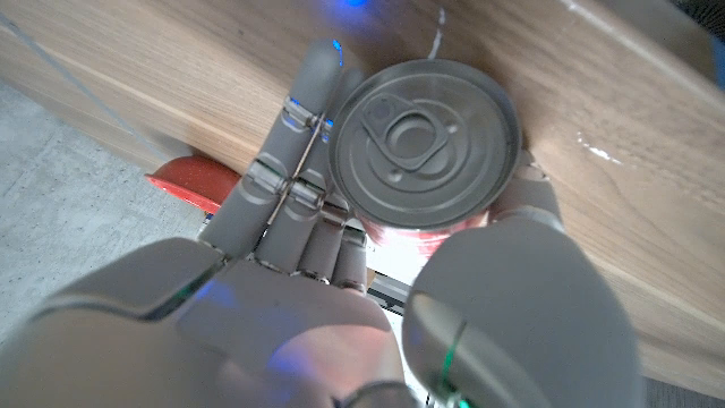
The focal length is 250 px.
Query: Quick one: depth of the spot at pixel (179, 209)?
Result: Roughly 1071 mm.
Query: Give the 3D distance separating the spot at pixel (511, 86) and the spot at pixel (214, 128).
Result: Roughly 261 mm.
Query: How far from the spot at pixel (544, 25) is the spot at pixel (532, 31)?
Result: Roughly 3 mm.
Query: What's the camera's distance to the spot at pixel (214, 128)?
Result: Roughly 256 mm.
